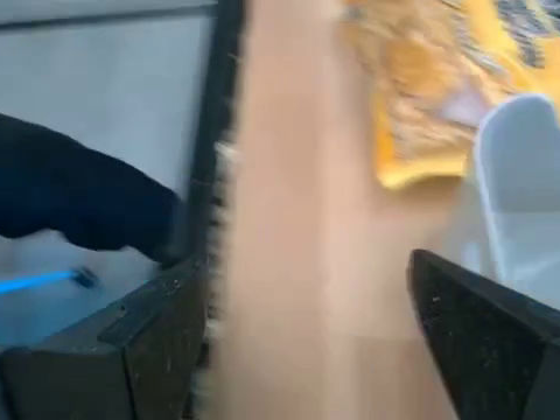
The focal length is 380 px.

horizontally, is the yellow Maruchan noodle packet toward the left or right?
Right.

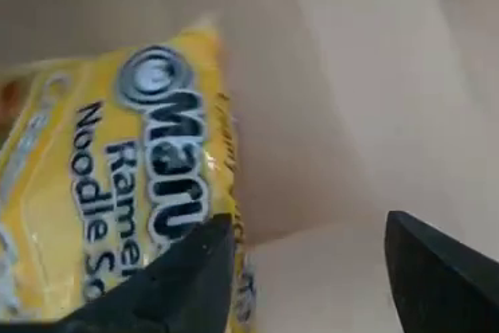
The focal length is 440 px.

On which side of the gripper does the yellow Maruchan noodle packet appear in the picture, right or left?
Left.

